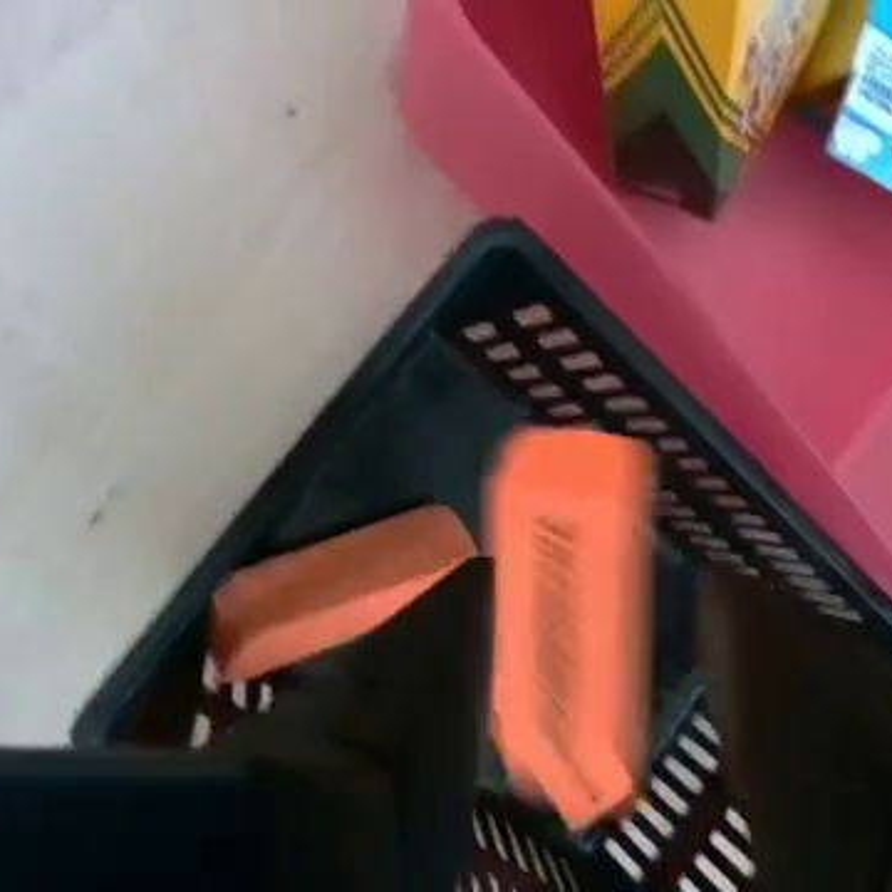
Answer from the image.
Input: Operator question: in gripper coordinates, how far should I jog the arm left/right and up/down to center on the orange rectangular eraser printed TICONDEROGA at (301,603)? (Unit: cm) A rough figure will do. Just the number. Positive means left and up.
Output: 6, -3
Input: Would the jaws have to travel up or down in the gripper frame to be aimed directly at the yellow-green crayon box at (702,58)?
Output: up
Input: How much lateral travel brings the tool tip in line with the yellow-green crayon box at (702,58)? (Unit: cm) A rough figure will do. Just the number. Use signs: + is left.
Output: -2
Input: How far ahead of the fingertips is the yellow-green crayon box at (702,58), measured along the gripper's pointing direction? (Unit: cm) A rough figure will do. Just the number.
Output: 6
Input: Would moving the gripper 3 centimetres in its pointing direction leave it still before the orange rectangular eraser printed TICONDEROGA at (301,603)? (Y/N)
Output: Y.
